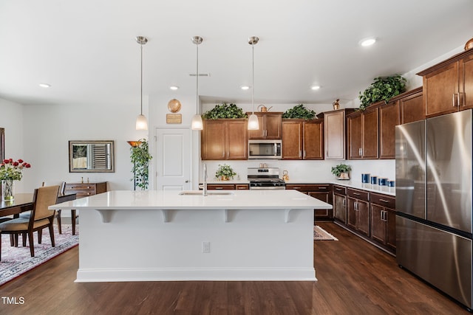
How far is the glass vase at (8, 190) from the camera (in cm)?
338.7
